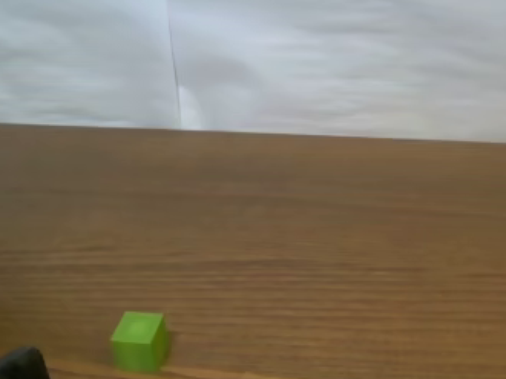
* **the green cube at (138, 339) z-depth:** 30.4 cm.
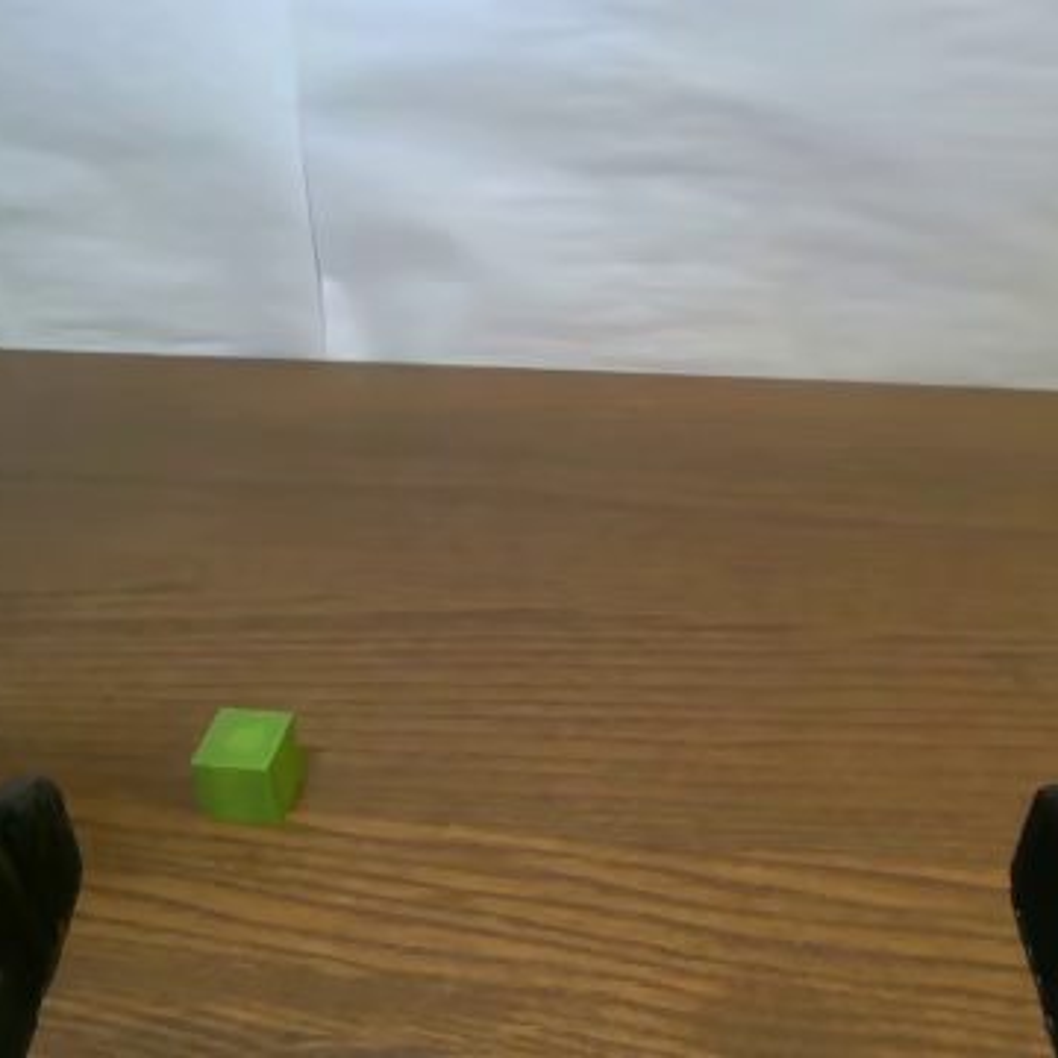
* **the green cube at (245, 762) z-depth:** 30.4 cm.
